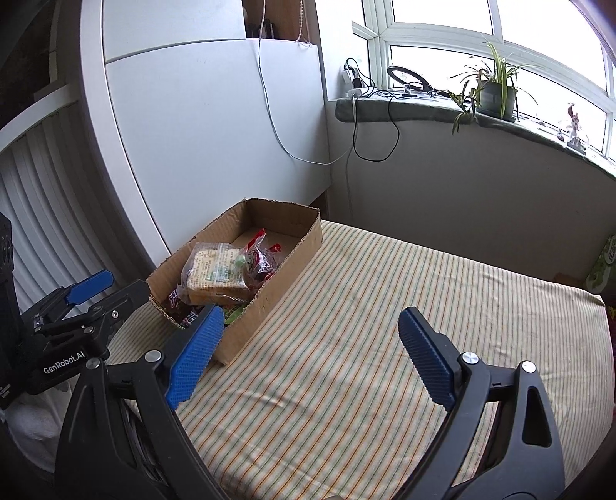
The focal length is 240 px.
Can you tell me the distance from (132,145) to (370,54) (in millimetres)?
1344

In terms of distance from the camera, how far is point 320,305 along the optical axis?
306mm

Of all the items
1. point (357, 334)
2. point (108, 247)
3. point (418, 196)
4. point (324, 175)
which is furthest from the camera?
point (324, 175)

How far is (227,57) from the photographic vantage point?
346mm

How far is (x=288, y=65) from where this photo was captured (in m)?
0.493

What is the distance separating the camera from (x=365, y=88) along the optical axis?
678 mm

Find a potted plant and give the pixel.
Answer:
(494, 95)

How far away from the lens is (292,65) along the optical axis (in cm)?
50.7

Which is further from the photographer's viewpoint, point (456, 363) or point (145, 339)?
point (145, 339)

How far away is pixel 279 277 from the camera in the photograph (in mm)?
289

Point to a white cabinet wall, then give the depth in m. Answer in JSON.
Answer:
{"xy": [200, 134], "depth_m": 0.369}

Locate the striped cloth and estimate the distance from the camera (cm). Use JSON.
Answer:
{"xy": [384, 307], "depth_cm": 28.9}

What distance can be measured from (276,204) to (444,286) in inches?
12.06

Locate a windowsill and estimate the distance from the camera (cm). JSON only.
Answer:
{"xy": [423, 110], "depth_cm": 53.9}

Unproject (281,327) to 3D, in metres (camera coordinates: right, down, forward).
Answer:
(-0.035, 0.107, 0.284)

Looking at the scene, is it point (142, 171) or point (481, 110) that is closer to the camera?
point (142, 171)

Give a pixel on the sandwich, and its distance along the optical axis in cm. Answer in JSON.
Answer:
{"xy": [215, 274], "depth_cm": 28.8}

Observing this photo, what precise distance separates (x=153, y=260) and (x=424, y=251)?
1.511ft

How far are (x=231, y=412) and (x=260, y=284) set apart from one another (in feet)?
0.519

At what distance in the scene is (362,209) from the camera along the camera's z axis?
83.4 cm

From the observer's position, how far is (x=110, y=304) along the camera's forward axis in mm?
112

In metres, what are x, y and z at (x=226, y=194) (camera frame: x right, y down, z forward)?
(-0.173, -0.101, 0.471)
